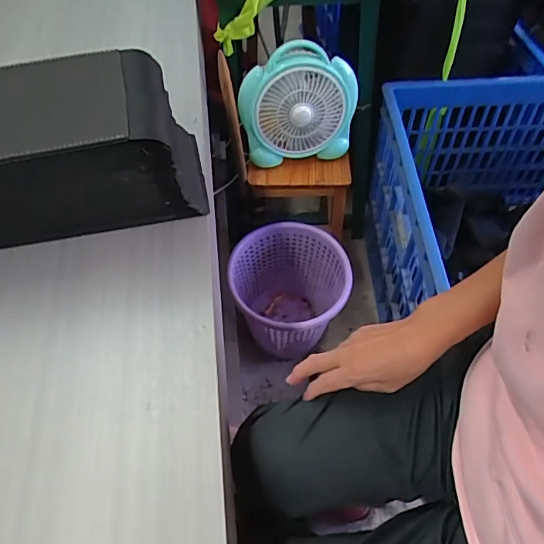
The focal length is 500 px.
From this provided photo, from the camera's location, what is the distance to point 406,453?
520 mm

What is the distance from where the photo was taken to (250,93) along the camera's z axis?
37.58 inches

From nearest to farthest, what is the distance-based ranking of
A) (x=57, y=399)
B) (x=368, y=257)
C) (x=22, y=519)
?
1. (x=22, y=519)
2. (x=57, y=399)
3. (x=368, y=257)

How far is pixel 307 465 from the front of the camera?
20.96 inches

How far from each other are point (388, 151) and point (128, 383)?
3.023ft

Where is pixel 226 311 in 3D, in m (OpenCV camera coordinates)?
(-0.097, 0.082, 1.047)

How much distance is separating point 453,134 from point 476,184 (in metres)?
0.196

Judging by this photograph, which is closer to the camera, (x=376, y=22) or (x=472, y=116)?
(x=376, y=22)

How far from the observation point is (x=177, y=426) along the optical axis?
46.4 centimetres

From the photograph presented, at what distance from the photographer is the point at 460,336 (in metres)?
0.499

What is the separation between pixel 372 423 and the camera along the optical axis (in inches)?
20.88

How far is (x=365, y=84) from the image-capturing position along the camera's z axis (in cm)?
111.0

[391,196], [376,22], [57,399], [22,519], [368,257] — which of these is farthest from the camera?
[368,257]

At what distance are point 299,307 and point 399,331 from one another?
843mm

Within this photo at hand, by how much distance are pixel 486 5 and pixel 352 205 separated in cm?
57.5

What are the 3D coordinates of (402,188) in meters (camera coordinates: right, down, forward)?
(0.280, -0.178, 1.070)

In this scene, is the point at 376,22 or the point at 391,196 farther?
the point at 391,196

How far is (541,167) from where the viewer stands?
4.508ft

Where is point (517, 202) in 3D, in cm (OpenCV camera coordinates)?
(72.2, -20.6, 147.6)

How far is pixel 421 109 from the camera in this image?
1197 mm

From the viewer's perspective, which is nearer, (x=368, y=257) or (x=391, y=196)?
(x=391, y=196)

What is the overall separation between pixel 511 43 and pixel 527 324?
1175 mm

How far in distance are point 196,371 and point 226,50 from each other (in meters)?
0.806
